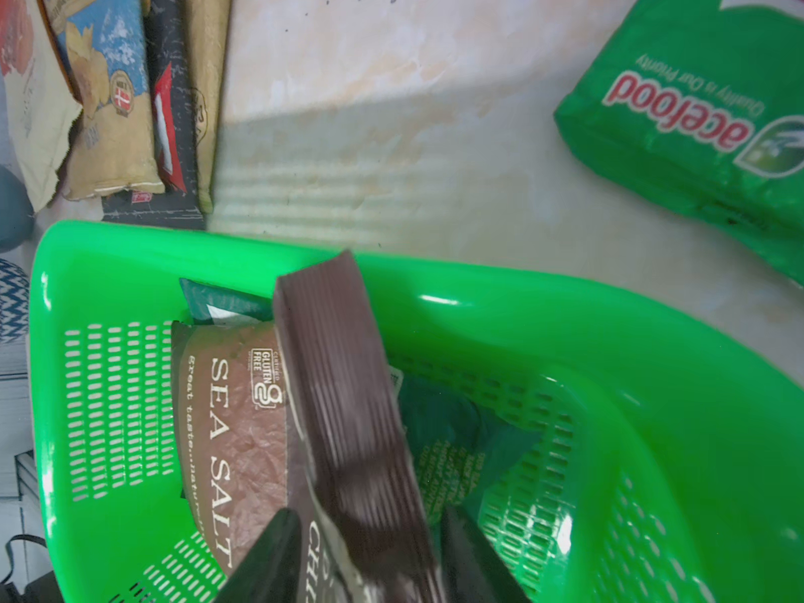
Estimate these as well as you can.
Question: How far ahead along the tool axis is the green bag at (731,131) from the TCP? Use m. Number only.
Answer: 0.056

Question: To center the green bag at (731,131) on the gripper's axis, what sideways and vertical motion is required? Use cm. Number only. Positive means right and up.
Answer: (11.0, 9.0)

